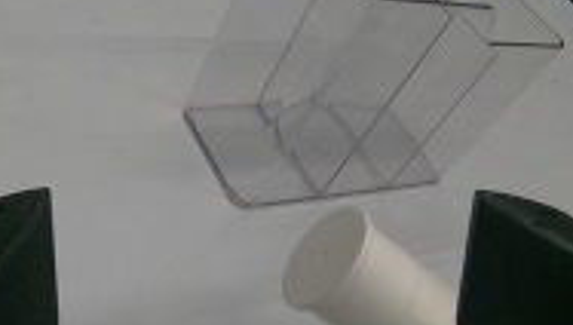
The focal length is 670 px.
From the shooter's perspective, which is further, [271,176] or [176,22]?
[176,22]

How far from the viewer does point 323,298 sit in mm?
143

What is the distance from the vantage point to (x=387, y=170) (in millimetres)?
295

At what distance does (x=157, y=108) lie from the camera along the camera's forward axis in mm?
284

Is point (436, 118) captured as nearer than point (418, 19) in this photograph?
No

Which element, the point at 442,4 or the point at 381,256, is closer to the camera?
the point at 381,256

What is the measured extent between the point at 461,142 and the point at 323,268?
0.179m

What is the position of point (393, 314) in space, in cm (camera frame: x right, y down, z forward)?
(2.3, 3.4, 14.7)

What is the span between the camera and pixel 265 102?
9.84 inches

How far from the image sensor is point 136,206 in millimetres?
236

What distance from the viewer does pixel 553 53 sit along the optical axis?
0.934 ft

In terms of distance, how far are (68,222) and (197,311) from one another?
53mm

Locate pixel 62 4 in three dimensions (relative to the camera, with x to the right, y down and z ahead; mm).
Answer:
(-104, -73, 306)

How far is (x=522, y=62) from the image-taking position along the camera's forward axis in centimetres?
27.8

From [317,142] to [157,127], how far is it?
0.228 ft

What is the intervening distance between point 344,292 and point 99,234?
108mm

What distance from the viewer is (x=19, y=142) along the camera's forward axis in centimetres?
23.3
